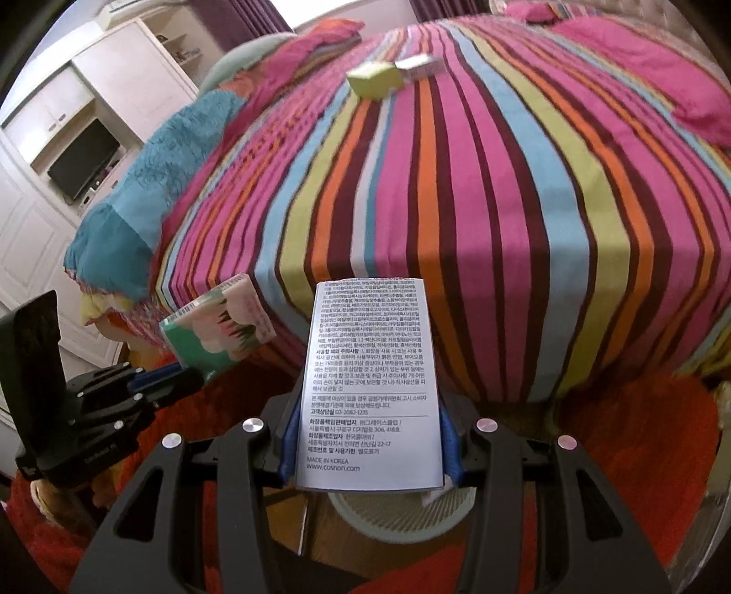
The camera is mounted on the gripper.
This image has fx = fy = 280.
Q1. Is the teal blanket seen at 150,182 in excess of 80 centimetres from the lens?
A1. No.

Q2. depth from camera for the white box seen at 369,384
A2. 9.4 centimetres.

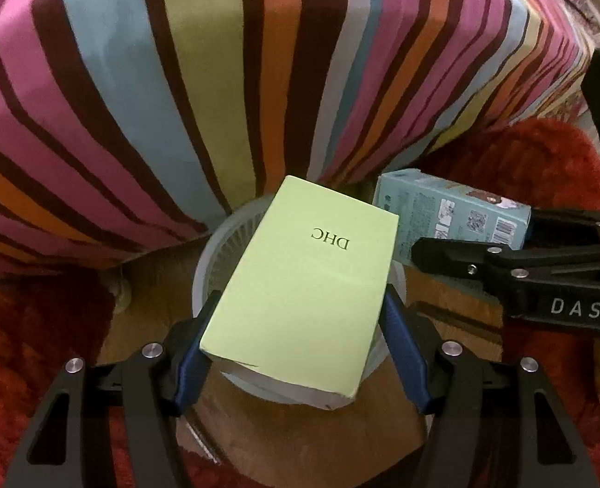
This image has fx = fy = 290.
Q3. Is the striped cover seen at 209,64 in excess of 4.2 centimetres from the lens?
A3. Yes.

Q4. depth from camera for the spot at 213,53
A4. 9.9 centimetres.

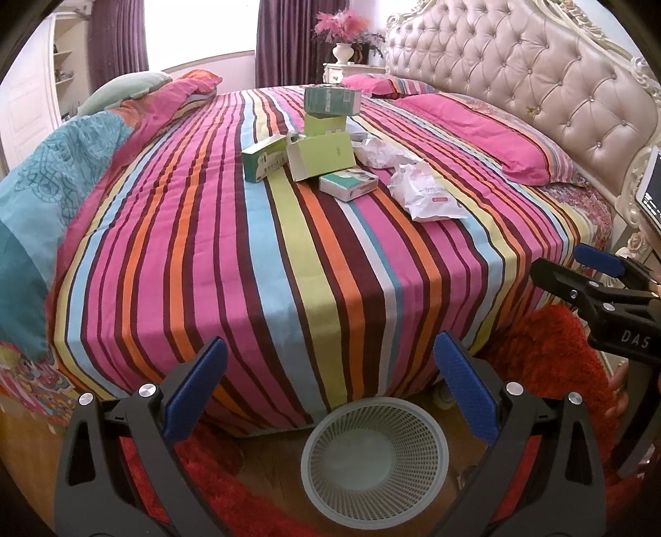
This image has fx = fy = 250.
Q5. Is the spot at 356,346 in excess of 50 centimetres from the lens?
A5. No.

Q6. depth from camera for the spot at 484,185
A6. 40.8 centimetres.

